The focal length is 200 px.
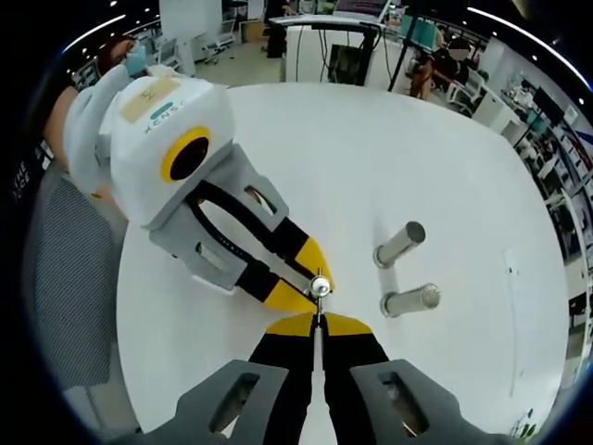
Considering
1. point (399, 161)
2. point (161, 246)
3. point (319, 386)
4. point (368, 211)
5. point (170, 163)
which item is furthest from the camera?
point (399, 161)

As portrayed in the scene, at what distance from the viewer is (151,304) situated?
0.492 ft

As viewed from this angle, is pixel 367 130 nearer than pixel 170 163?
No

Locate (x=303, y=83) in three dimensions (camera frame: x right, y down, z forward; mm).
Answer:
(-13, -329, 367)

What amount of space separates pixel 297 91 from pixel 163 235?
39.0 centimetres

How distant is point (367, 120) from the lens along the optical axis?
0.309 meters

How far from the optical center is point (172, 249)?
0.314 ft

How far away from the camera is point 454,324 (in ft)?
0.531

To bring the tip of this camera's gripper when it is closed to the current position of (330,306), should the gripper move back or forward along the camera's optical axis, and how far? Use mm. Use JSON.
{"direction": "forward", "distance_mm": 45}

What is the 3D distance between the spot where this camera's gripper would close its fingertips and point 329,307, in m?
0.049

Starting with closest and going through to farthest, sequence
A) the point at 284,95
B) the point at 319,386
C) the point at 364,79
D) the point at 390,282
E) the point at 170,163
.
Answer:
the point at 170,163
the point at 319,386
the point at 390,282
the point at 284,95
the point at 364,79

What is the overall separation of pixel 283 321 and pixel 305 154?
21.8 cm

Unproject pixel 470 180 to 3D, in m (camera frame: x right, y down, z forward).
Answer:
(0.308, -0.088, 0.273)

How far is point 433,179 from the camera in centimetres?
25.7

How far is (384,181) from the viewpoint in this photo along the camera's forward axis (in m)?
0.243

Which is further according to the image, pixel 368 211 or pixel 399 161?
pixel 399 161

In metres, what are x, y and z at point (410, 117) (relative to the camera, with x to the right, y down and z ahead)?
(0.221, -0.238, 0.340)

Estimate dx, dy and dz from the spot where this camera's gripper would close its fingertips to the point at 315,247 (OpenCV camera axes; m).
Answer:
(0.001, -0.047, 0.014)

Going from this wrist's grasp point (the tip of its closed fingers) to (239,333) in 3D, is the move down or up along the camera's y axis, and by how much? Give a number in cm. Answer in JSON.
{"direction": "down", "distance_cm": 3.6}

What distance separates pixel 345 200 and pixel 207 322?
0.198 m

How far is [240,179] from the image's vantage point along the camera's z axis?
121 mm

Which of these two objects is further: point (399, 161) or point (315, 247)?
point (399, 161)

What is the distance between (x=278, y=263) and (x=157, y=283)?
143 mm

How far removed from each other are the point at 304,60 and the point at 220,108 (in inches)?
79.79

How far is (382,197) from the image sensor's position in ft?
0.756

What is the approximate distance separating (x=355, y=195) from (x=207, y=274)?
0.602ft

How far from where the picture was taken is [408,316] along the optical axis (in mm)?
168
